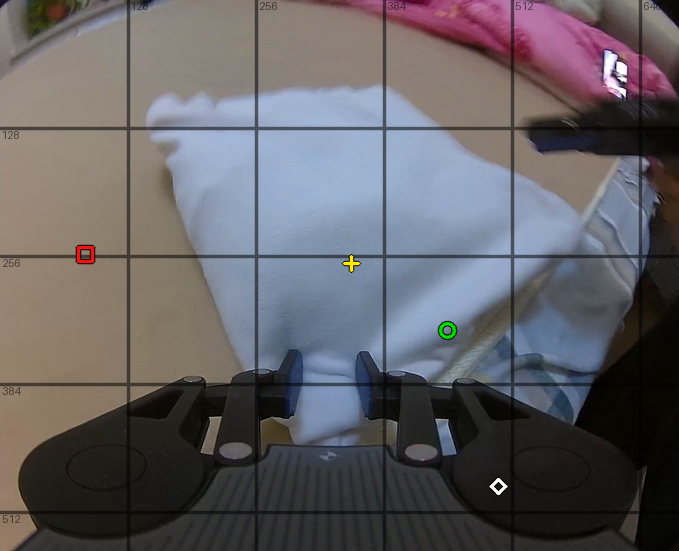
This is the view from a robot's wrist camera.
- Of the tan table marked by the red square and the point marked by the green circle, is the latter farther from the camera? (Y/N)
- N
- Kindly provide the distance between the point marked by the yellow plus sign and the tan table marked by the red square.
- roughly 195 mm
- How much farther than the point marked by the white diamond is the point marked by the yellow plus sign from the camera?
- The gap is 100 mm.
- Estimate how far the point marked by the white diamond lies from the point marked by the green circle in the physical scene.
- The distance is about 101 mm.
